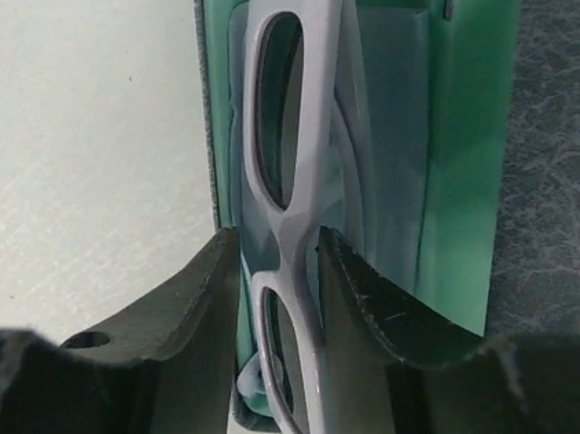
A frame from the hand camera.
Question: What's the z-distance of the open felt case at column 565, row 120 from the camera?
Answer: 3.1 in

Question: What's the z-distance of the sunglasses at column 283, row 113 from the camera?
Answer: 5.7 in

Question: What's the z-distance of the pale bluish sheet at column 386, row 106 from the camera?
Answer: 5.9 in

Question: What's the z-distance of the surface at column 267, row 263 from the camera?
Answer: 6.2 in

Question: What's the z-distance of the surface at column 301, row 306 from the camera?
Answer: 5.5 in

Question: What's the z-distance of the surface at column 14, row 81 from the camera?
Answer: 6.8 in

